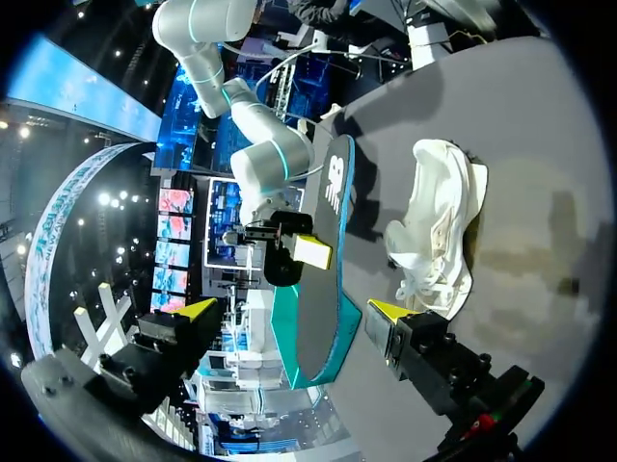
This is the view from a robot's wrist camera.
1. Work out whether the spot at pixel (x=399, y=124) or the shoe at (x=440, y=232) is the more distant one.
spot at pixel (x=399, y=124)
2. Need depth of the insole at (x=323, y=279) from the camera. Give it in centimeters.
19.3
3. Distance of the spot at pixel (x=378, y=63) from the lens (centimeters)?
146.2
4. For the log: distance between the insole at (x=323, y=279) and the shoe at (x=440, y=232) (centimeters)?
13.9
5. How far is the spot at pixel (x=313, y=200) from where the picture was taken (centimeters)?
85.4
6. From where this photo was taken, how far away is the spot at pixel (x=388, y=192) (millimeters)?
429
